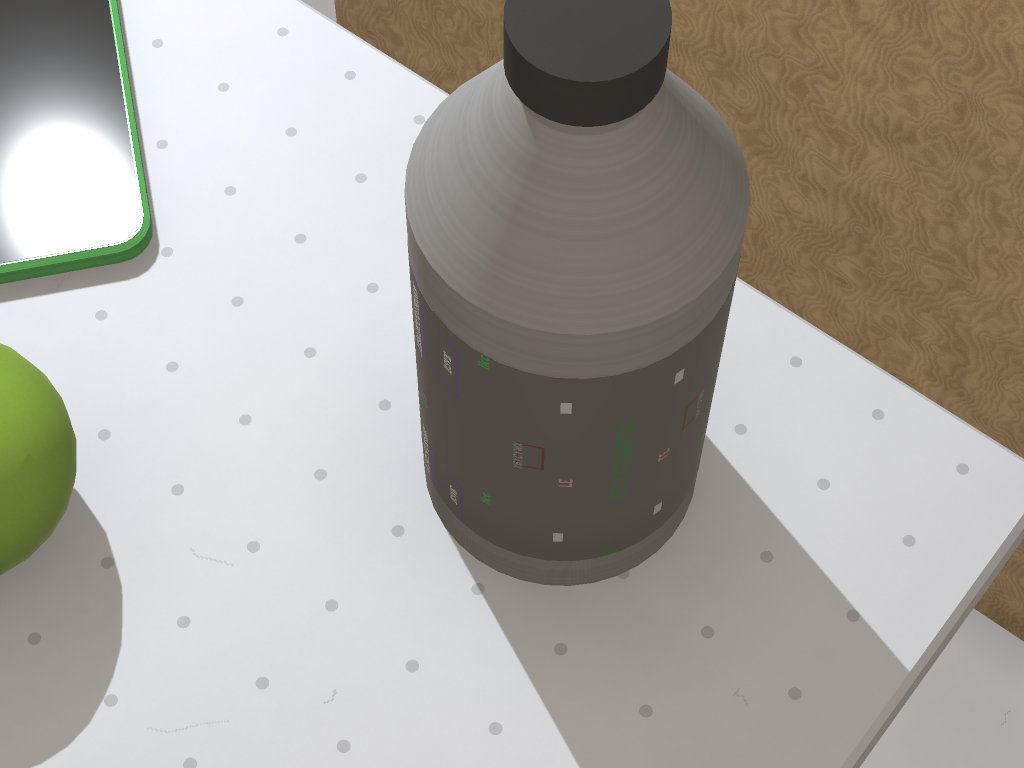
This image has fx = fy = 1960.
Estimate the distance from the camera to the surface at <409, 342>.
Answer: 51.6 centimeters
Estimate the distance from the camera to the bottle seen at <571, 290>.
Answer: 37.2 centimeters
Estimate the distance from the camera to the surface at <806, 45>.
Answer: 102.4 centimeters
Estimate the distance from the camera to the surface at <577, 262>.
Answer: 37.0 centimeters
Estimate the distance from the camera to the surface at <880, 673>.
Answer: 47.2 centimeters
